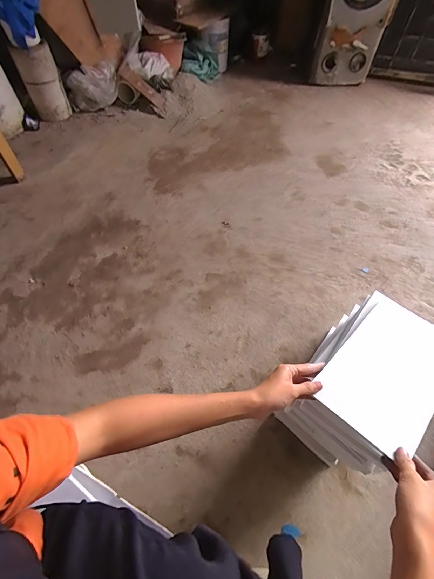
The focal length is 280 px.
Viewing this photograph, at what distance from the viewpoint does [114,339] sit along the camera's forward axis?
738mm

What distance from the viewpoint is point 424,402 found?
0.427 meters

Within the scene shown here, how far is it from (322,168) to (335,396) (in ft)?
3.284

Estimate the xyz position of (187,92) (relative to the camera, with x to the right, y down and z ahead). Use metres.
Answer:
(-0.143, -0.947, 1.352)

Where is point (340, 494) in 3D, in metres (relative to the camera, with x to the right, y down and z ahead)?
(0.251, 0.418, 0.571)

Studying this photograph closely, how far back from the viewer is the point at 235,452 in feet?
1.980

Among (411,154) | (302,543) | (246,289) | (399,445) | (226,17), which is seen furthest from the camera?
(226,17)

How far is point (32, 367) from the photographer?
678 millimetres

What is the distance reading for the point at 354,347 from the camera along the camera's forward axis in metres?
0.482

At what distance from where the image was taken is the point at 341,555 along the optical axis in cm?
52.2

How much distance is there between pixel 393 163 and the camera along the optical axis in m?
1.174

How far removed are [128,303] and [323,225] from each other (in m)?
0.689

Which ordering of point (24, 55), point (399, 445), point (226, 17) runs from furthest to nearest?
point (226, 17)
point (24, 55)
point (399, 445)

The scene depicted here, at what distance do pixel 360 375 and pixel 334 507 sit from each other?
0.315 meters

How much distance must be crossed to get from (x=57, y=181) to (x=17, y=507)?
1.142 meters

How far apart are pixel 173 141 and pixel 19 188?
63.5 cm

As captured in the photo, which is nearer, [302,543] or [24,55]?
[302,543]

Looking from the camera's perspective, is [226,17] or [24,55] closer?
[24,55]

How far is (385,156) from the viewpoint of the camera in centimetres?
119.8

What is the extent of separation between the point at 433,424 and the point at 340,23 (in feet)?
5.618

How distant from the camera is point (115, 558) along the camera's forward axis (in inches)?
10.22

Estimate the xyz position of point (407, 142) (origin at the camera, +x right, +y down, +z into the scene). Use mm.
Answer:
(844, -650, 1242)

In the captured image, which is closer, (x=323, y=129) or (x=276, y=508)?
(x=276, y=508)
